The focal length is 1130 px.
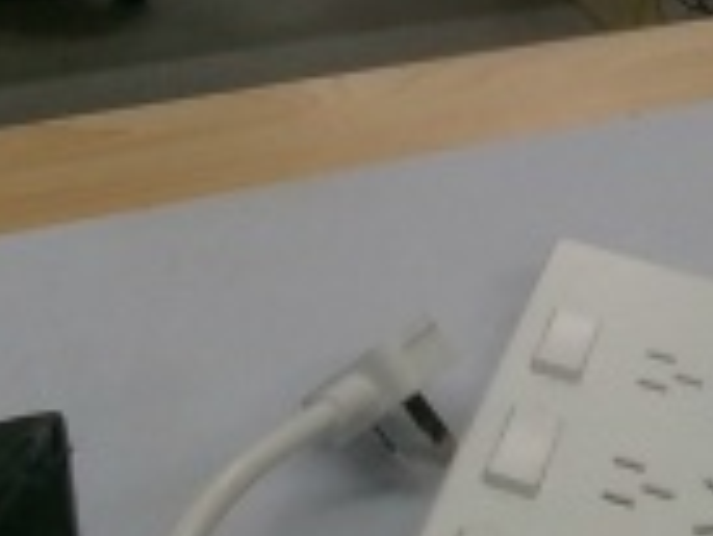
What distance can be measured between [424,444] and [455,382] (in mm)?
40

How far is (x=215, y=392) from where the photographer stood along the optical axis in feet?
1.08

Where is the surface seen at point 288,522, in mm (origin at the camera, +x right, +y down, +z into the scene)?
(-17, 67, 294)

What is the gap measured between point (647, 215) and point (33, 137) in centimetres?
24.1

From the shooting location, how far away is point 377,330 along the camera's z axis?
1.163 feet

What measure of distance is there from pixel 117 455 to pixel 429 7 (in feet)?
5.40

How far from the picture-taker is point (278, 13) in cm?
183.8

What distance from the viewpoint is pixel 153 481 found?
30.4 cm

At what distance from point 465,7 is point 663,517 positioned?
1691 millimetres

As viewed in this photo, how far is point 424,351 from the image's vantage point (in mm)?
298

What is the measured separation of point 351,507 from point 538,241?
136 millimetres

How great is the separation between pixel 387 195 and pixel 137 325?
0.11m

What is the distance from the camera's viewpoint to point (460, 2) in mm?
1904

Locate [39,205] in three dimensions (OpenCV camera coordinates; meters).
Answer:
(-0.115, -0.022, 0.433)

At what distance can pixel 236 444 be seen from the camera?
31.5 centimetres

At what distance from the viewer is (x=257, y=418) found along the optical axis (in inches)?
12.74

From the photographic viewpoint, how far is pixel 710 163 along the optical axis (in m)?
0.44

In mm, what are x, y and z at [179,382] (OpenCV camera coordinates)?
(-51, 34, 334)
